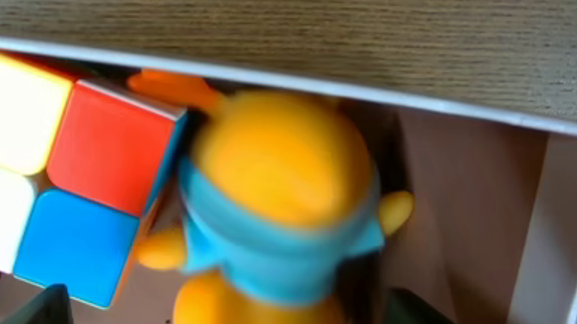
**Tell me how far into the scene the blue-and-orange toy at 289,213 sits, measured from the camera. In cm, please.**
Approximately 11.1 centimetres.

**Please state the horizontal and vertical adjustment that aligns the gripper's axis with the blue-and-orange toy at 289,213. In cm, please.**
Approximately 1.3 centimetres right and 0.8 centimetres up.

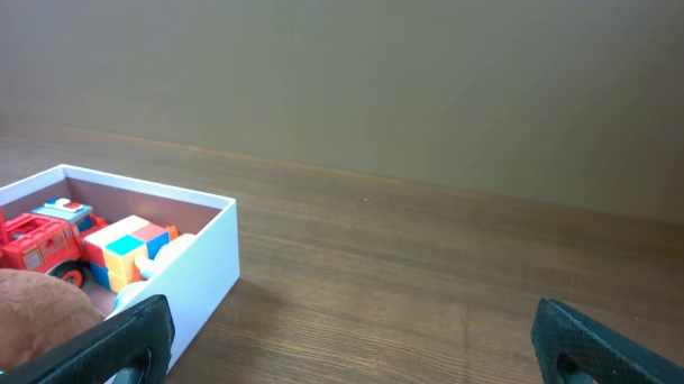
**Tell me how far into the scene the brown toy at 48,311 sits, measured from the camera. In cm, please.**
Approximately 22.3 centimetres.

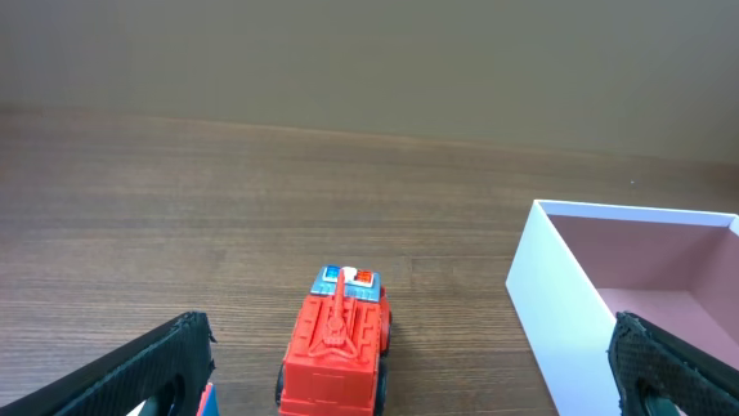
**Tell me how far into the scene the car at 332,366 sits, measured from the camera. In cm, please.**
Approximately 21.0 centimetres.

